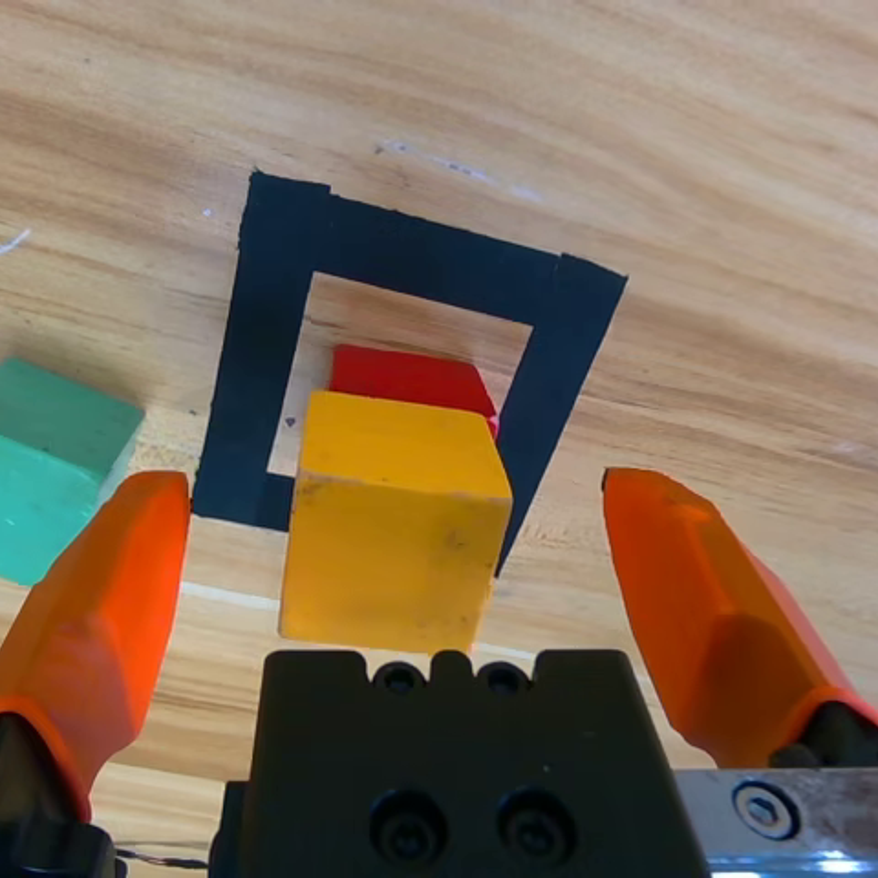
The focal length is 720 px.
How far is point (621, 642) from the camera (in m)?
0.250
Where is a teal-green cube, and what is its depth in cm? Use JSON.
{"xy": [30, 449], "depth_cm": 16.9}
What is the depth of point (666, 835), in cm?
6.4
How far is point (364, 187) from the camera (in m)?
0.181
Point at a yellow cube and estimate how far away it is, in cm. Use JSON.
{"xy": [403, 494], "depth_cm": 13.1}
